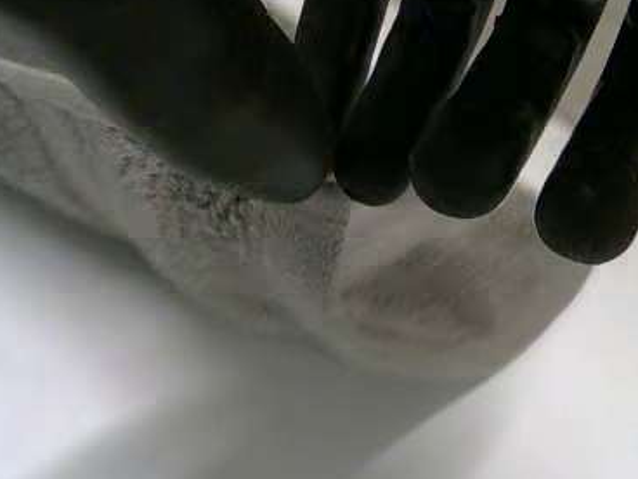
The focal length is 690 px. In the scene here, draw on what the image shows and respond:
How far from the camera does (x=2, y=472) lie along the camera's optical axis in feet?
0.592

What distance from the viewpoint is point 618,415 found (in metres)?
0.306

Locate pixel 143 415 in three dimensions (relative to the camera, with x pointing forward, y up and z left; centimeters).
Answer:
(20.5, -5.2, 5.2)

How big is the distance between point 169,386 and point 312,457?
5.1 cm

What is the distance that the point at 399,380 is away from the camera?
260 mm

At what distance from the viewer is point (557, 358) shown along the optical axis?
321mm

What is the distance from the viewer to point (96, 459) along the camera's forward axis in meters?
0.192

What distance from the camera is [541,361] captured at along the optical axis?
31.3cm

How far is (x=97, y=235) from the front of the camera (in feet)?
0.810

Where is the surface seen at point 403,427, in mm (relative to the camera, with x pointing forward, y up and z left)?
(244, -68, -30)

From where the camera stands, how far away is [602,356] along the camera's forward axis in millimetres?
342

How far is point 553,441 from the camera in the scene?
0.272 meters

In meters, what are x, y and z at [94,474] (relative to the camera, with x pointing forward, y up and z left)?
(0.189, -0.064, 0.061)
